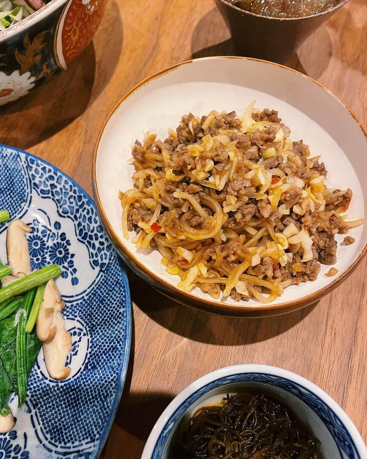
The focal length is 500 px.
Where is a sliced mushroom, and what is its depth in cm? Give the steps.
Position in the image: (57, 349)
Edge pixels: (57, 378), (59, 311)
Size in the image = √((59 − 57)² + (378 − 311)²) = 67 px
True size ≈ 4.1 cm
Depth = focal length × true size / size in the image = 500 × 4.1 / 67 = 30.6 cm
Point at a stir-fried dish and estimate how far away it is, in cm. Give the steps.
Position in the image: (234, 205)
Edge pixels: (133, 174), (352, 238)
Size in the image = √((352 − 133)² + (238 − 174)²) = 228 px
True size ≈ 14.3 cm
Depth = focal length × true size / size in the image = 500 × 14.3 / 228 = 31.4 cm
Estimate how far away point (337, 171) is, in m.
0.348
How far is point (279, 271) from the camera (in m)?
0.308
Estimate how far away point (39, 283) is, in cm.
31.9
